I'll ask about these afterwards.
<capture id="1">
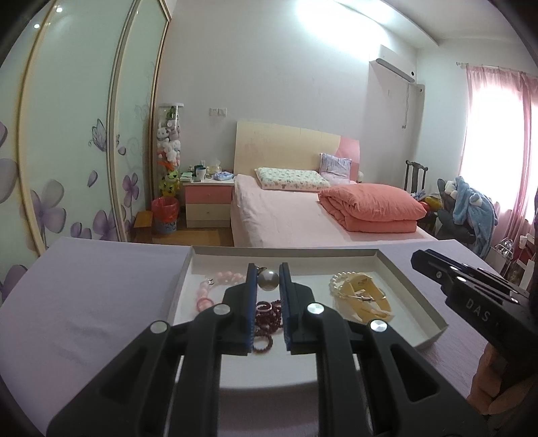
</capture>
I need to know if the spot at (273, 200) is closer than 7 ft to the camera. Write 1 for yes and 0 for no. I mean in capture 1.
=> 1
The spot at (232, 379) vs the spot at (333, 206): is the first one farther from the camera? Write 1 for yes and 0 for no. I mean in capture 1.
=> 0
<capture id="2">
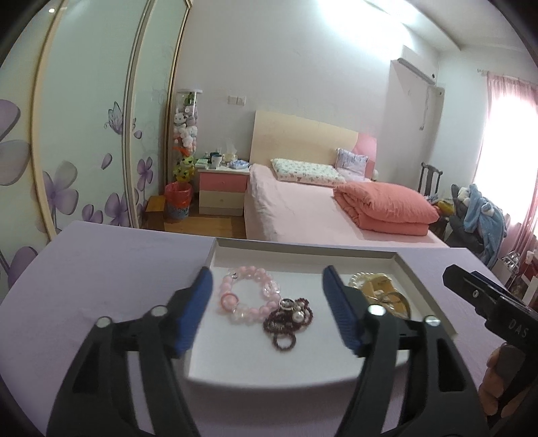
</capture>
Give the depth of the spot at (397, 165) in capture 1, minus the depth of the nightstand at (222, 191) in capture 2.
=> 2.3 ft.
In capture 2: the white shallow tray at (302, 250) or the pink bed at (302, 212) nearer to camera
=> The white shallow tray.
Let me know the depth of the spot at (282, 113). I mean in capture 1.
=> 6.6 ft.
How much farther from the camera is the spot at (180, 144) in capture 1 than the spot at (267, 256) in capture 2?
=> 4.9 ft.
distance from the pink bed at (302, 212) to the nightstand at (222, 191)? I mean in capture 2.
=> 3.0 ft.
